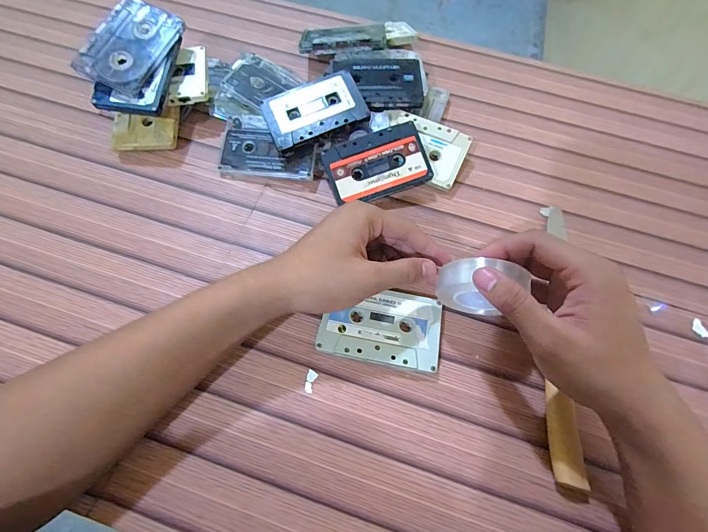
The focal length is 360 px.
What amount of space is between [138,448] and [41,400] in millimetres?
82

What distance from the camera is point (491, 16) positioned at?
1.764m

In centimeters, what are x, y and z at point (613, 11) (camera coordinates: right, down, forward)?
(77.1, -75.7, 105.7)

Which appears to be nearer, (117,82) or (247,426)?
(247,426)

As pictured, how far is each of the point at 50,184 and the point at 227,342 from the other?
0.919 ft

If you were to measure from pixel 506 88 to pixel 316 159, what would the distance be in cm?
27.1

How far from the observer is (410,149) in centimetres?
35.7

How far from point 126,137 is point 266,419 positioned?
32.1 cm

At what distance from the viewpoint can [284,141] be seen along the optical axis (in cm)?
35.2

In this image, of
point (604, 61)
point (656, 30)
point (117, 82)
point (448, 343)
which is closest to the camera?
point (448, 343)

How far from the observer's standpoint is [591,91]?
44.4 cm

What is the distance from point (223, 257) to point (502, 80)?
1.330 ft

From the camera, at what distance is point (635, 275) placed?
1.121 ft

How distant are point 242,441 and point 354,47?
416mm

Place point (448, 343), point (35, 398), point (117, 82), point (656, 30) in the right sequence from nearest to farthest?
point (35, 398), point (448, 343), point (117, 82), point (656, 30)

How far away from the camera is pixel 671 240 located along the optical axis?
358 mm

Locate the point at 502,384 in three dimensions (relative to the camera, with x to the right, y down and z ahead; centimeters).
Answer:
(12.3, 9.8, 29.4)

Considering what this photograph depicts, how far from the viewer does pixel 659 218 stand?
0.368 metres

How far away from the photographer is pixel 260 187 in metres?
0.367

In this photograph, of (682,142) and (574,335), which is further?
(682,142)

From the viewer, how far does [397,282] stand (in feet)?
0.860

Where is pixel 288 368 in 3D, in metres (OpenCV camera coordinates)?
(-0.054, 0.084, 0.292)

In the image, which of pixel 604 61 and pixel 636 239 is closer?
pixel 636 239
